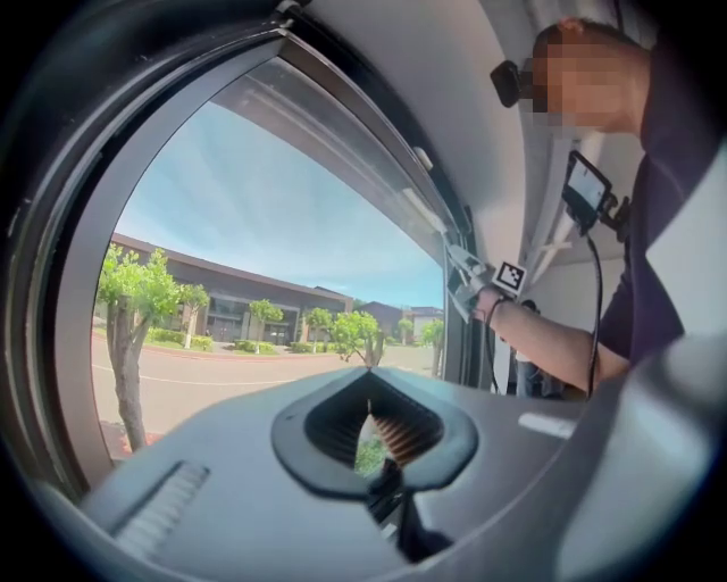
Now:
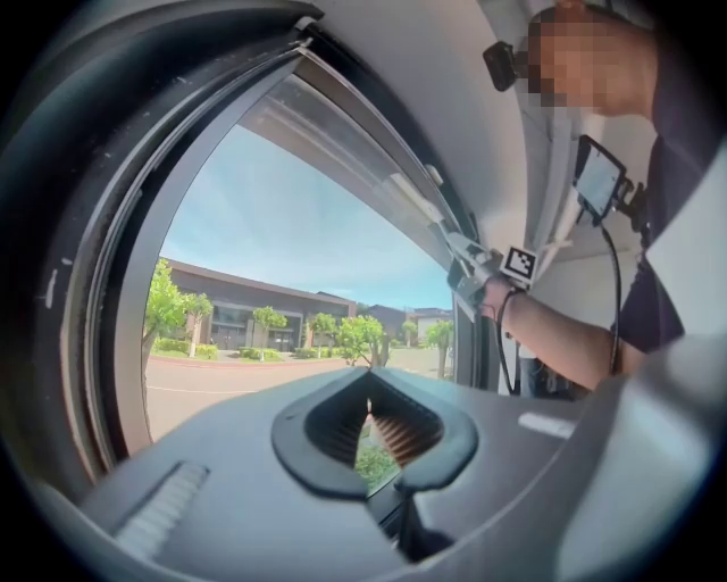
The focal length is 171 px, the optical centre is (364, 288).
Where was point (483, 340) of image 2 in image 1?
[474, 340]
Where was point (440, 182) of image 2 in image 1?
[429, 169]
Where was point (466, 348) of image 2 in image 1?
[455, 347]
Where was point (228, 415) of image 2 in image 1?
on the gripper
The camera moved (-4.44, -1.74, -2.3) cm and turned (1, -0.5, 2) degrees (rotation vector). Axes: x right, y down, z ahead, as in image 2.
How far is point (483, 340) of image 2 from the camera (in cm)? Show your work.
Same point in image 1: (474, 340)
Lens distortion: too large to triangulate
Estimated depth ≈ 53.8 cm
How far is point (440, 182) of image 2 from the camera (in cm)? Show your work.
Same point in image 1: (429, 169)
Lens distortion: too large to triangulate
Estimated depth ≈ 39.7 cm
